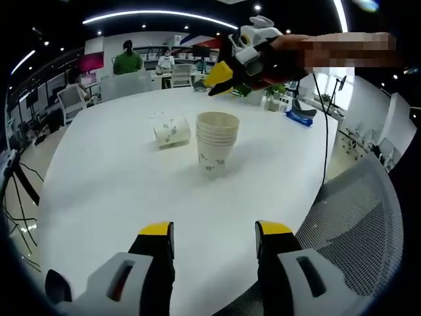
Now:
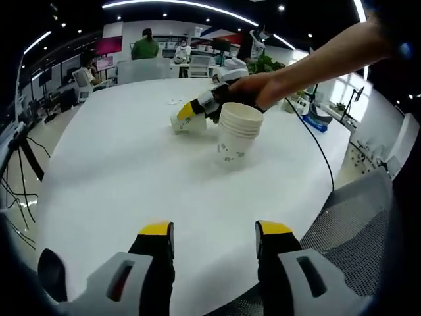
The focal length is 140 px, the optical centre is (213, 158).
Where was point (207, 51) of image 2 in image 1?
[188, 59]
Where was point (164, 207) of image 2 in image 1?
[155, 219]
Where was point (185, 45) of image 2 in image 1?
[169, 54]
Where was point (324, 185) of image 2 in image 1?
[313, 179]
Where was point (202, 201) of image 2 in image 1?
[191, 210]
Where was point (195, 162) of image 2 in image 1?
[181, 173]
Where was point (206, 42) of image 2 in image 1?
[187, 50]
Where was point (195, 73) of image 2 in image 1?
[178, 82]
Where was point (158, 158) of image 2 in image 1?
[145, 173]
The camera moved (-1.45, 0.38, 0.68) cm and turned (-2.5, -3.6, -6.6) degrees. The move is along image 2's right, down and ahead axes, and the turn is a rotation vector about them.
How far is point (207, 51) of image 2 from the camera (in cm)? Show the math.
Match in image 1: (188, 59)
Lens distortion: too large to triangulate
Estimated depth ≈ 408.2 cm
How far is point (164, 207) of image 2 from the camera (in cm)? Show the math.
Match in image 1: (155, 219)
Lens distortion: too large to triangulate
Estimated depth ≈ 19.1 cm
